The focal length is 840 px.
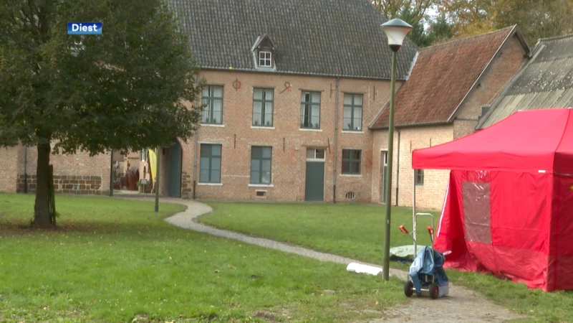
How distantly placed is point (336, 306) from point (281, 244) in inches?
300

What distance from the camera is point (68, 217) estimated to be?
2422 cm

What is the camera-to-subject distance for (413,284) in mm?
11445

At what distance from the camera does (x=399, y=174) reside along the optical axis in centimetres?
3934

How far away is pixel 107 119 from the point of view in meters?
18.8

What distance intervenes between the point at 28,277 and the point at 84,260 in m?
2.00

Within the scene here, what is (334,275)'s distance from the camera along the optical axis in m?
13.1

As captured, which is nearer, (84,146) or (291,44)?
(84,146)

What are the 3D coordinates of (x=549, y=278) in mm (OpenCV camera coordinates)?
(3869, 1715, 12336)

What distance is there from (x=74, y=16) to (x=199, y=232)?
600 cm

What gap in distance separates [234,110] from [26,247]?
25.7m

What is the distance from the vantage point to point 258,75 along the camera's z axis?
4062 centimetres

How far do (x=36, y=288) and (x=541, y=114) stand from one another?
872cm

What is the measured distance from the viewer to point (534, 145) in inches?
507

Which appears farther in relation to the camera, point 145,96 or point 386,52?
point 386,52

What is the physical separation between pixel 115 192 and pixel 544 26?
2504 centimetres

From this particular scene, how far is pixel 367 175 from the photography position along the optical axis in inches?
1673

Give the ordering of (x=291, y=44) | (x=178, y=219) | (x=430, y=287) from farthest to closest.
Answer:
(x=291, y=44) → (x=178, y=219) → (x=430, y=287)

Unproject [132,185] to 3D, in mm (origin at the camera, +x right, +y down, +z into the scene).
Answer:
(-9992, 1553, 54188)

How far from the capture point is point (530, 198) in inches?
510

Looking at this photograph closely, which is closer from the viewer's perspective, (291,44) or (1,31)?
(1,31)

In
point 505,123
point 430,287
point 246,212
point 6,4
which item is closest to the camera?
point 430,287

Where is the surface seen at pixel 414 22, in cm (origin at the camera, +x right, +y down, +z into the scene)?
(736, -798, 4819)
